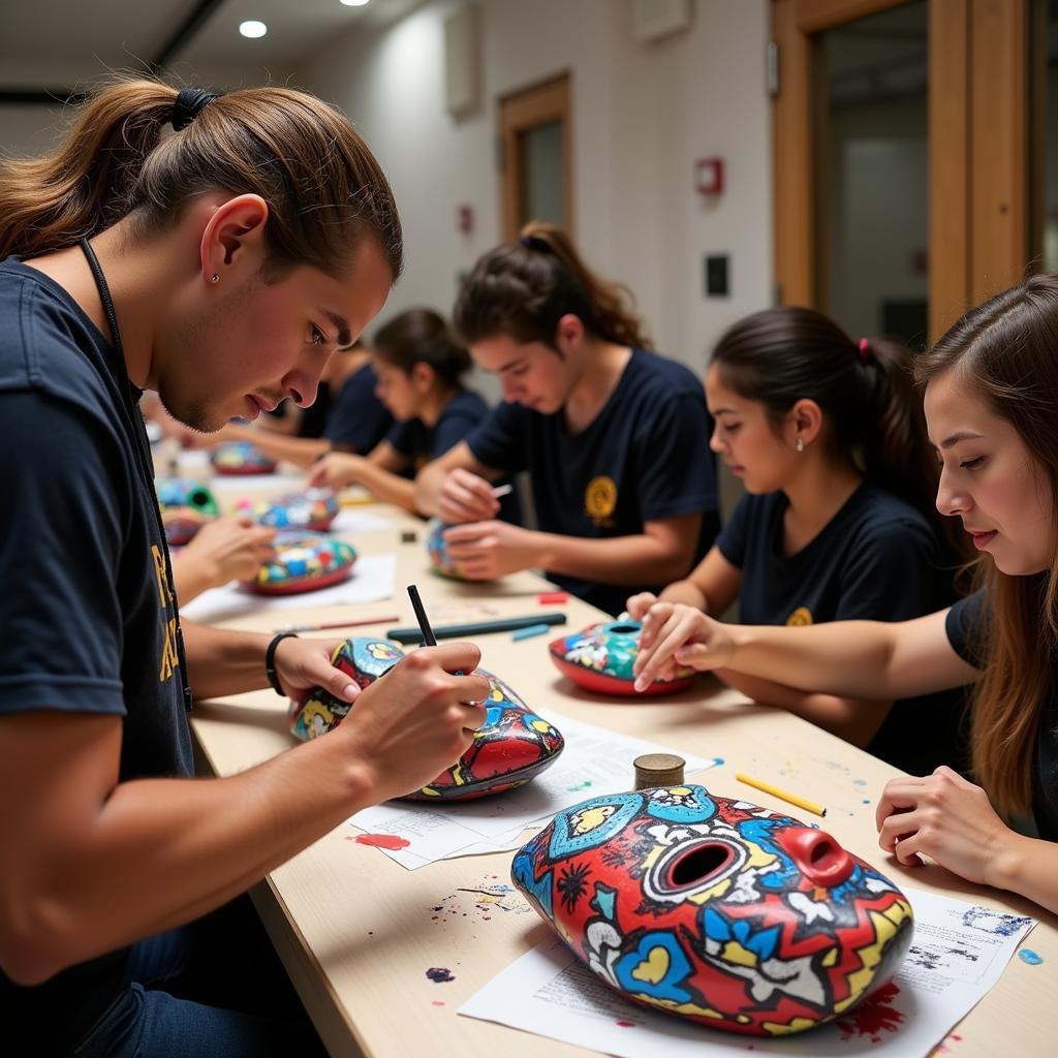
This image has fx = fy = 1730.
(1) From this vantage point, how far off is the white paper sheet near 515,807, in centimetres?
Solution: Approximately 134.7 centimetres.
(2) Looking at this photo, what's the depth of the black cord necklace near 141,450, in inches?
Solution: About 48.7 inches.
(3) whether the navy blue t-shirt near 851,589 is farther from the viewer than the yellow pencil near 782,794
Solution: yes
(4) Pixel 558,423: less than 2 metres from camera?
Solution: no
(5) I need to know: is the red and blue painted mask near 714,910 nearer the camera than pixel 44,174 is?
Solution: yes
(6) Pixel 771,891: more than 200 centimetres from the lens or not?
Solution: no
